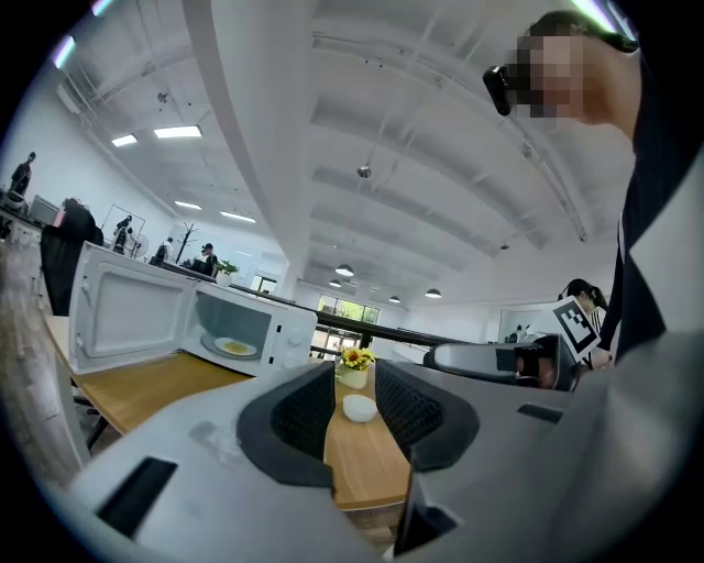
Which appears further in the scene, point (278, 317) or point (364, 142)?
point (364, 142)

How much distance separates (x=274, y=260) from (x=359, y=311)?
3.253 meters

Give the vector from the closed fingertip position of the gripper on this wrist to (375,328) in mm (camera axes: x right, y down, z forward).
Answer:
(118, 248, 892)

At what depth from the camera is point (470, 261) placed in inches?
182.03

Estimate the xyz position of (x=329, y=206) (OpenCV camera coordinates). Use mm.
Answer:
(-657, -1879, 3995)

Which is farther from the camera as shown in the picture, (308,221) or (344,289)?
(344,289)

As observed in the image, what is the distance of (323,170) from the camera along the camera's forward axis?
9.864ft

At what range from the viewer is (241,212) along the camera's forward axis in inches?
155.27

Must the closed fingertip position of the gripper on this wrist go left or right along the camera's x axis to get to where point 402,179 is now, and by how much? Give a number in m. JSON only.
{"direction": "right", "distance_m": 0.873}

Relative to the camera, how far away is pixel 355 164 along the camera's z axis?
105.90 inches

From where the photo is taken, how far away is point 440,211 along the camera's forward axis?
3.290m

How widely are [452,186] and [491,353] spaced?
340.6 centimetres

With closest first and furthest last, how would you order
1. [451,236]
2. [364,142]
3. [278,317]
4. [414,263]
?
1. [278,317]
2. [364,142]
3. [451,236]
4. [414,263]

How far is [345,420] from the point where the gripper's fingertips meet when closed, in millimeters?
410

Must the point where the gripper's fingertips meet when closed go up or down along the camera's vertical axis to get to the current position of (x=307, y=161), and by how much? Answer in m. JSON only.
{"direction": "up", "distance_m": 2.303}

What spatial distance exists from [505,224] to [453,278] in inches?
110.18

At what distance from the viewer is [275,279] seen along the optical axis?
4.687 metres

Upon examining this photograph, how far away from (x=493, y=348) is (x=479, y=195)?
3.444 meters

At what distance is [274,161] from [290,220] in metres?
1.596

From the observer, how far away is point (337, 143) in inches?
90.34

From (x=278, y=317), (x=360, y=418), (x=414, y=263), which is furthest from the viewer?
(x=414, y=263)

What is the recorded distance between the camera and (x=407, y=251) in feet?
16.084

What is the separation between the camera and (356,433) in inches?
12.36

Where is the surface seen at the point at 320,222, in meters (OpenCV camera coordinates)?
(-0.989, -1.636, 4.547)

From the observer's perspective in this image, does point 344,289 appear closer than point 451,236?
No

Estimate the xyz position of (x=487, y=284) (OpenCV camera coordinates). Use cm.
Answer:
(427.0, 14.5, 452.4)

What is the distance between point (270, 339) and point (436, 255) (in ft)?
17.236
